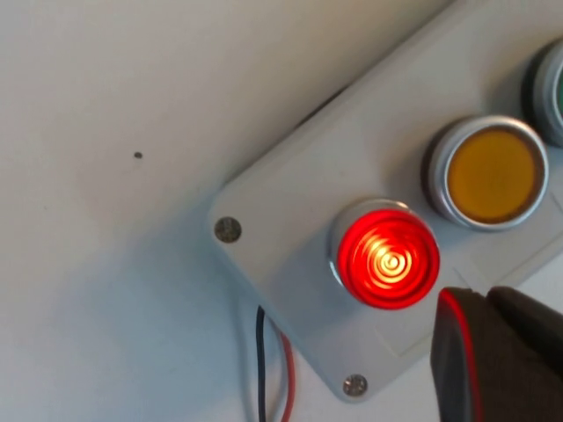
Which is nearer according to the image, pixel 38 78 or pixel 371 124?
pixel 371 124

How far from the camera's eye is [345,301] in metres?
0.146

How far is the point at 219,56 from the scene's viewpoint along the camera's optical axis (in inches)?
7.86

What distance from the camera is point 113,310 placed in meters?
0.213

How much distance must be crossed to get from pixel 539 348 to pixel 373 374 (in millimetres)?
66

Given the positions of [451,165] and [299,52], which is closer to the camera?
[451,165]

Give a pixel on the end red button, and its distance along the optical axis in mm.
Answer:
[387,255], 129 mm

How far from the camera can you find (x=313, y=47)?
20.0 cm

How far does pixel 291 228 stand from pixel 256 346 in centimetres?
9.2

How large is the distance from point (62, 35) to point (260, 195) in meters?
0.110

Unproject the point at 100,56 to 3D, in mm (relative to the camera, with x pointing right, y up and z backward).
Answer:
(-64, 60, -198)

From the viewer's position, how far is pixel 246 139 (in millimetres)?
205

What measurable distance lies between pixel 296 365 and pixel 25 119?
14.2cm

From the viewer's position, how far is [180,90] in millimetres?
201

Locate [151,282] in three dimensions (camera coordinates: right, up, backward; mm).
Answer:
(-49, -26, -212)

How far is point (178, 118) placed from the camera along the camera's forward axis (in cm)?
20.2

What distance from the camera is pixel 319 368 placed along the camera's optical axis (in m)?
0.149
